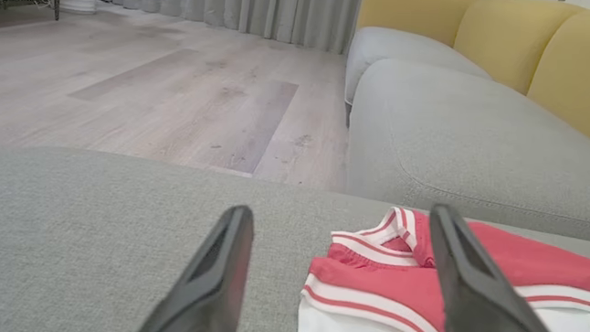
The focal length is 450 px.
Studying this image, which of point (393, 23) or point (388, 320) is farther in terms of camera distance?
point (393, 23)

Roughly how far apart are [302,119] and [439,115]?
101.6cm

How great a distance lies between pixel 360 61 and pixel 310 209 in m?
1.535

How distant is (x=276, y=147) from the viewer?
152.2cm

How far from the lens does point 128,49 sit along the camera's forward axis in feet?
7.745

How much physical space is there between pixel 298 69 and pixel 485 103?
71.40 inches

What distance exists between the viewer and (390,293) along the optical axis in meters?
0.269

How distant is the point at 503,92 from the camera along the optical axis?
1.298 metres

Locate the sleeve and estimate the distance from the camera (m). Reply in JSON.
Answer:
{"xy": [572, 264], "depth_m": 0.337}

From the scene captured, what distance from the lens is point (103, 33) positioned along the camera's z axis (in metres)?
2.586

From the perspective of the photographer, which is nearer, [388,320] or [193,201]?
[388,320]

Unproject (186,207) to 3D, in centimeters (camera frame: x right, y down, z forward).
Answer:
(-8.6, 3.4, 37.0)

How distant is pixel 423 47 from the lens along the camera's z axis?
204.3 cm

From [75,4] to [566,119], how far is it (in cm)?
284.1

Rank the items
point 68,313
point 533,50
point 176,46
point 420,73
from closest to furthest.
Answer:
point 68,313, point 420,73, point 533,50, point 176,46

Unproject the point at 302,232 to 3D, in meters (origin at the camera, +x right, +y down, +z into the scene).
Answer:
(0.007, 0.054, 0.358)

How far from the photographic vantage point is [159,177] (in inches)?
16.27

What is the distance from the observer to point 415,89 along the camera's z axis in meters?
1.101
